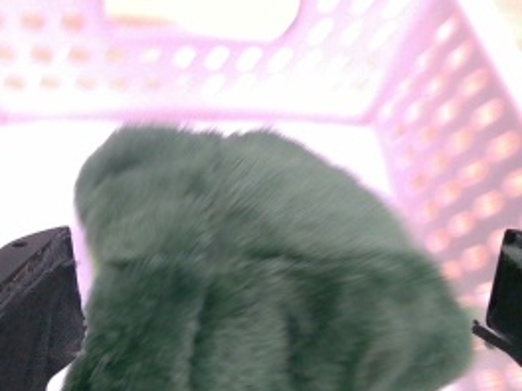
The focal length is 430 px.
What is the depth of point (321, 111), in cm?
22.9
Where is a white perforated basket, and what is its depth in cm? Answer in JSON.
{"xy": [501, 188], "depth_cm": 15.6}
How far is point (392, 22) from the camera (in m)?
0.192
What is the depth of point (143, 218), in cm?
12.9
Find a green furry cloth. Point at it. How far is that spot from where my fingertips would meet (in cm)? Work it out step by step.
Where the fingertips would meet: pixel (275, 265), depth ≈ 11.4 cm
Green furry cloth: pixel (246, 326), depth ≈ 11.1 cm
Ahead = object depth - fingertip depth = 11.1 - 11.4 = -0.3 cm
Right of the fingertips ≈ -0.8 cm
Down from the fingertips ≈ 1.6 cm
Total distance = sqrt(ahead^2 + right^2 + down^2) = sqrt((-0.3)^2 + (-0.8)^2 + 1.6^2) = 1.8 cm
